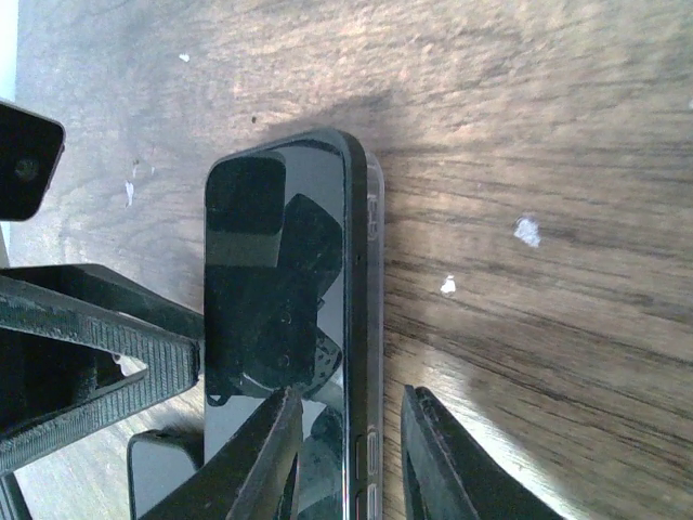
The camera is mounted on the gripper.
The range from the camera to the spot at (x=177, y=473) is 7 inches.
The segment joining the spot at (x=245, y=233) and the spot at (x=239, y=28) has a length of 4 inches.
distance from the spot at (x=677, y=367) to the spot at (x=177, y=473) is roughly 7 inches
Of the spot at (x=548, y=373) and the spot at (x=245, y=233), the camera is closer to the spot at (x=548, y=373).
